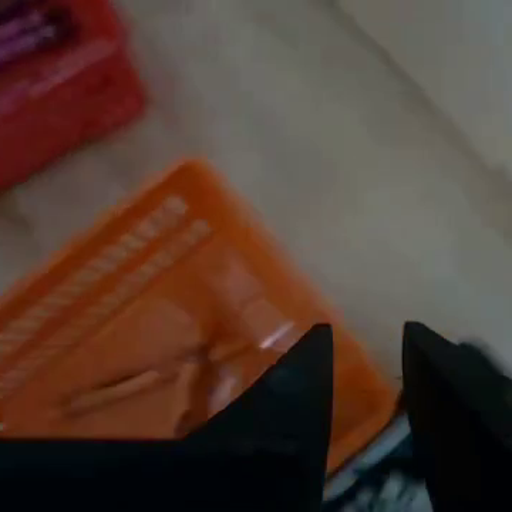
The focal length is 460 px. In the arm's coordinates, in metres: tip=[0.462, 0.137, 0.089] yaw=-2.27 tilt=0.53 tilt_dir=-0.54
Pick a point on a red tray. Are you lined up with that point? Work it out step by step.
Red tray: pixel (10, 114)
Going straight down, the gripper lands at: (370, 335)
Gap right in the image ≈ -0.136 m
Gap up in the image ≈ 0.083 m
Image right, in the arm's axes = (cos(yaw), sin(yaw)) = (cos(-2.27), sin(-2.27)) = (-0.644, -0.765)
Image up, in the arm's axes = (-sin(yaw), cos(yaw)) = (0.765, -0.644)
Move = gap right × image right + gap up × image up = -0.136 × (-0.644, -0.765) + 0.083 × (0.765, -0.644) = (0.151, 0.051) m
Goal = tip + move = (0.462, 0.137) + (0.151, 0.051) = (0.613, 0.188) m
Distance to move = √(0.151² + 0.051²) = 0.159 m
Lined up (within 0.02 m)? 0.159 ≥ 0.02, so no
